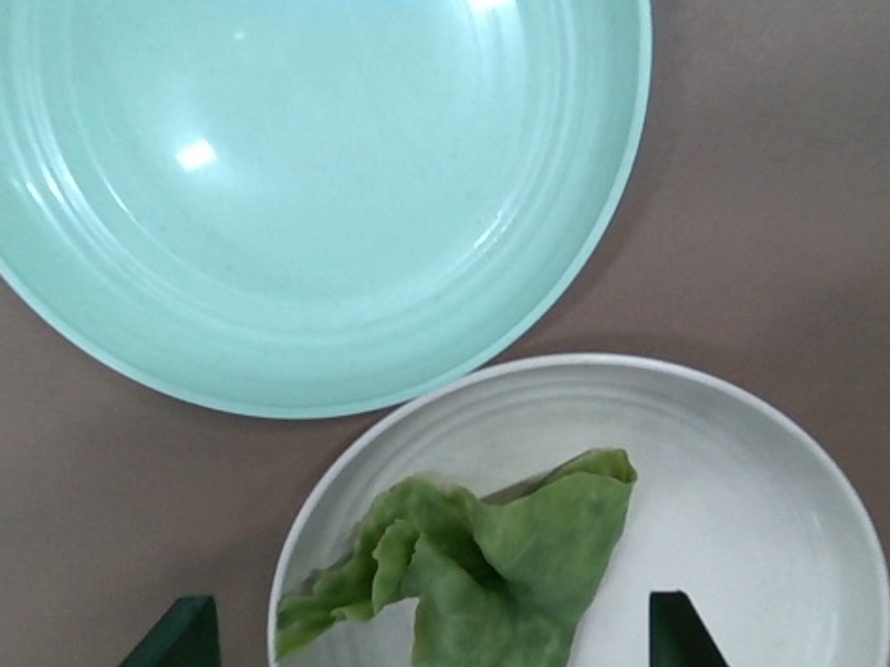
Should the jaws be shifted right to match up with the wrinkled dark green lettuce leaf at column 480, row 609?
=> Yes.
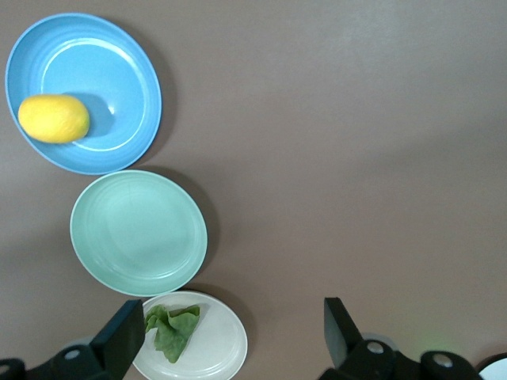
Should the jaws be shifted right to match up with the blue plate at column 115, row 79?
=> No.
